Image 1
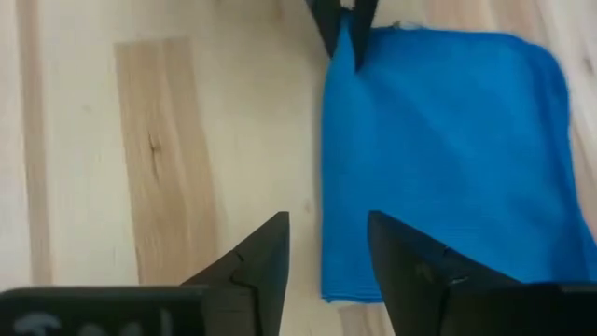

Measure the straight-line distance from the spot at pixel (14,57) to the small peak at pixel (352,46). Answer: About 17.0 cm.
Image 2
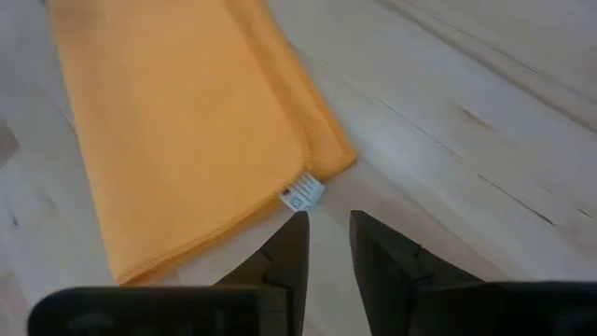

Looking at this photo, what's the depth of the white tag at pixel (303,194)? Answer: About 16.0 cm.
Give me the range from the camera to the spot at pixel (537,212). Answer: About 13.0 cm.
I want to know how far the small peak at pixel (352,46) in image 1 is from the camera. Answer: About 16.2 cm.
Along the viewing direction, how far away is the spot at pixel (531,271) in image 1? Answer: About 16.0 cm.
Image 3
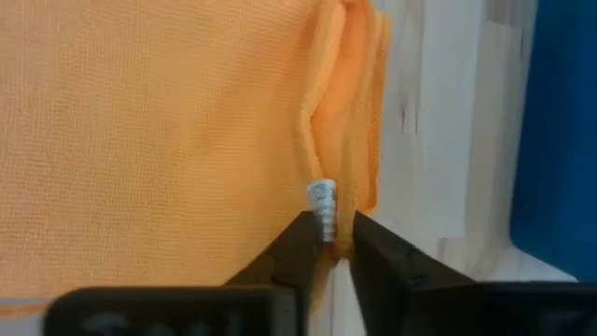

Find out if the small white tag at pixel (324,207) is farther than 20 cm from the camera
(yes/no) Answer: No.
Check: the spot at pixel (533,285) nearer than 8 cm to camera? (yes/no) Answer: Yes.
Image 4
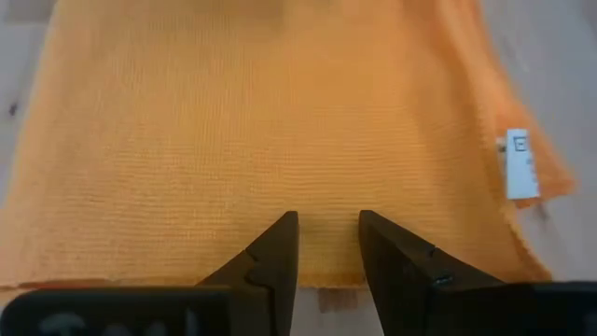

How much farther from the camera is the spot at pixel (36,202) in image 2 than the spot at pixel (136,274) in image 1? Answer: 8.8 cm.
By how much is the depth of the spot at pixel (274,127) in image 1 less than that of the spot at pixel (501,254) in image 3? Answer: 5.7 cm.
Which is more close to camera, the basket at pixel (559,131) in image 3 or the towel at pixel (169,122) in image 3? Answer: The towel.
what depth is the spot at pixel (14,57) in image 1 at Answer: About 14.8 cm.
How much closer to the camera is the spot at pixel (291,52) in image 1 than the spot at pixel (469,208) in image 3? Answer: 3.8 cm.
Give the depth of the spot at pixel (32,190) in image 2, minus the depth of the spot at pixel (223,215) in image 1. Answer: 8.3 cm.
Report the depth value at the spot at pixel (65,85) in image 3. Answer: About 12.7 cm.
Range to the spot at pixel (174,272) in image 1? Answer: About 14.0 cm.
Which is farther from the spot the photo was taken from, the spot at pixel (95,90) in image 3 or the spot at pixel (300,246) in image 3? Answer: The spot at pixel (95,90) in image 3.
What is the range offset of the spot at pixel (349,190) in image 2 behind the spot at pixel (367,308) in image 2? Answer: About 6.8 cm.
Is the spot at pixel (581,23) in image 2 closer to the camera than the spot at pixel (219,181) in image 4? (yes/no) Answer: No.
